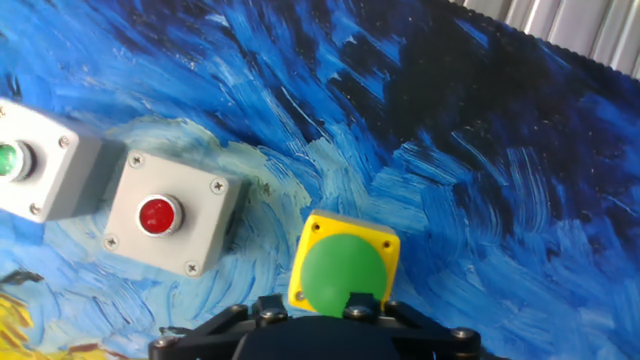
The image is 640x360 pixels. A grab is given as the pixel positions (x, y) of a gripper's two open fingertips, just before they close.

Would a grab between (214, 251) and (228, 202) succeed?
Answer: No

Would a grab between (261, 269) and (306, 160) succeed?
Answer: No

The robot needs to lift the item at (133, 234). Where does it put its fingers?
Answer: [[160, 271], [199, 156]]

